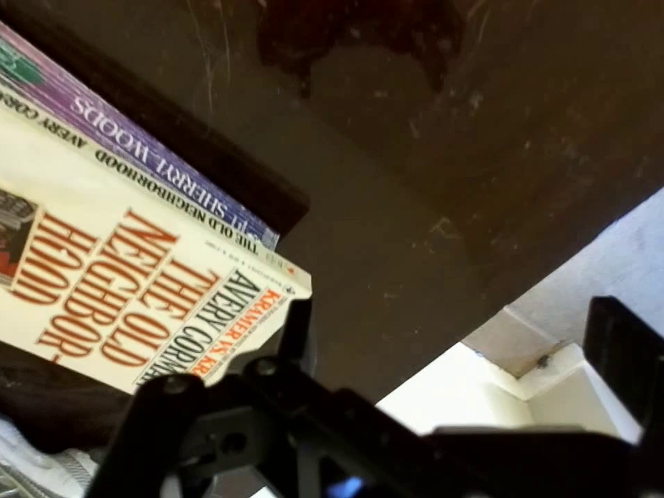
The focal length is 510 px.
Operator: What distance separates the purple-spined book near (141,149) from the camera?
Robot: About 228 mm
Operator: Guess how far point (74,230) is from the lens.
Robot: About 212 mm
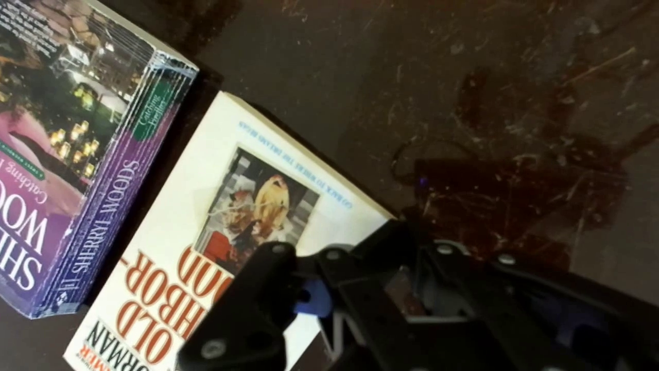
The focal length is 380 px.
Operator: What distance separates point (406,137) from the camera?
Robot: About 177 mm
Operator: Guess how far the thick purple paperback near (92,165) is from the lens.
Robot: About 195 mm
